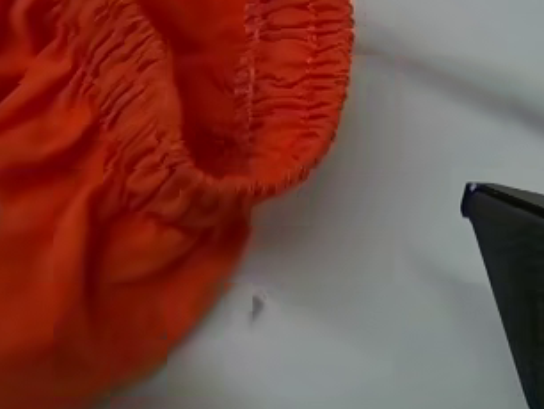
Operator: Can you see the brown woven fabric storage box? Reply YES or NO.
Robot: NO
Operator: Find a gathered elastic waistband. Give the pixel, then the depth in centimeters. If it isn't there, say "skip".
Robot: 203,54, 13 cm
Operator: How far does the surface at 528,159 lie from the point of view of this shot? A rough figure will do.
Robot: 16 cm from the camera.
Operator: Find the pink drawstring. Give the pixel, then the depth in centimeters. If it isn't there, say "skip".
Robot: skip
